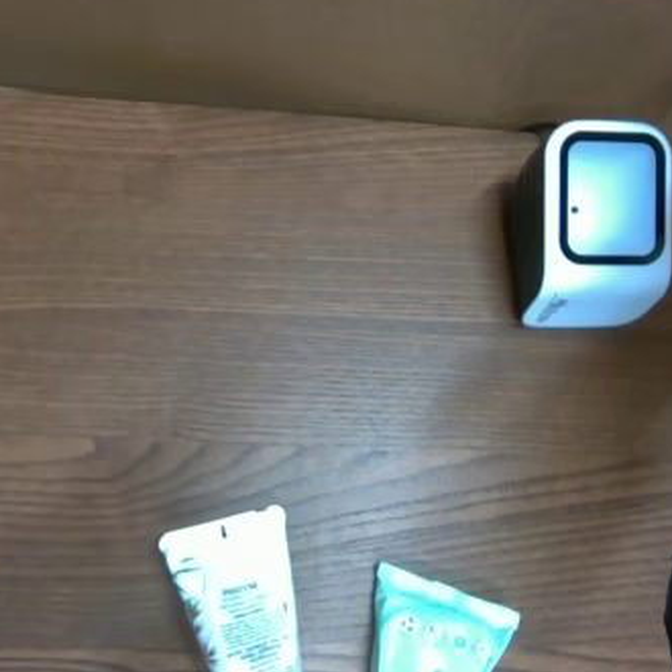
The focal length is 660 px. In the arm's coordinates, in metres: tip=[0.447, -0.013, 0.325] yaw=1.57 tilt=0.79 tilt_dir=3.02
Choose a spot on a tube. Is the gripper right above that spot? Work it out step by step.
Tube: pixel (229, 552)
Spot straight below the gripper: (239, 565)
Offset right in the image ~ -0.006 m
Offset up in the image ~ 0.007 m
Image right, in the arm's axes = (cos(yaw), sin(yaw)) = (cos(1.57), sin(1.57)) = (0.001, 1.000)
Image up, in the arm's axes = (-sin(yaw), cos(yaw)) = (-1.000, 0.001)
Move = offset right * image right + offset up * image up = -0.006 * (0.001, 1.000) + 0.007 * (-1.000, 0.001) = (-0.007, -0.006) m
New position = tip + move = (0.447, -0.013) + (-0.007, -0.006) = (0.440, -0.019) m
Distance to move = sqrt((-0.007)**2 + (-0.006)**2) = 0.009 m
Lined up (within 0.02 m)? 0.009 < 0.02, so yes
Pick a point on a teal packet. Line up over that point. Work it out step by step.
Teal packet: pixel (444, 632)
Spot straight below the gripper: (239, 565)
Offset right in the image ~ 0.122 m
Offset up in the image ~ -0.036 m
Image right, in the arm's axes = (cos(yaw), sin(yaw)) = (cos(1.57), sin(1.57)) = (0.001, 1.000)
Image up, in the arm's axes = (-sin(yaw), cos(yaw)) = (-1.000, 0.001)
Move = offset right * image right + offset up * image up = 0.122 * (0.001, 1.000) + (-0.036) * (-1.000, 0.001) = (0.036, 0.122) m
New position = tip + move = (0.447, -0.013) + (0.036, 0.122) = (0.483, 0.109) m
Distance to move = sqrt(0.036**2 + 0.122**2) = 0.127 m
Lined up before moving (within 0.02 m)? 0.127 >= 0.02, so no
